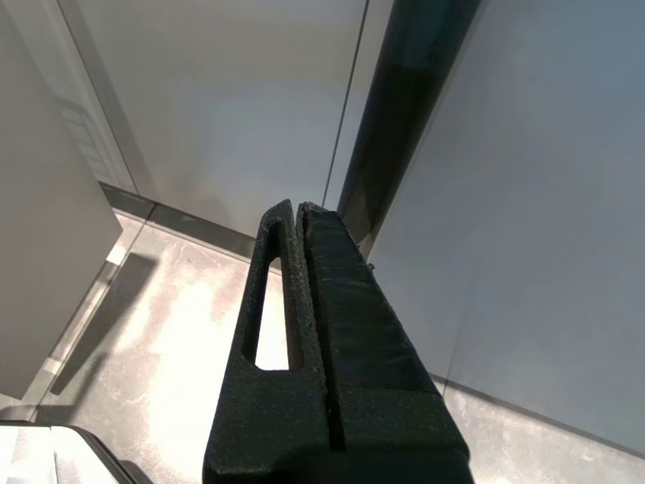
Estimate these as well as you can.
Question: Say the depth of the point at (490, 372). Measure in centimeters.
Answer: 71.5

Question: Does the gap between the lens and the point at (337, 67) exceed 21cm? Write 1 for yes and 0 for no.
Answer: 1

Question: How far back from the lens is the point at (88, 62) (centimeters)?
Answer: 51.8

Question: Along the viewing direction, how far away is the point at (528, 343) (centimeters)?
Answer: 59.0

Question: Estimate depth: the point at (635, 64). Measure in centimeters.
Answer: 26.6

Question: So how far away from us is the point at (313, 141) in this picture (centimeters)?
Answer: 51.6

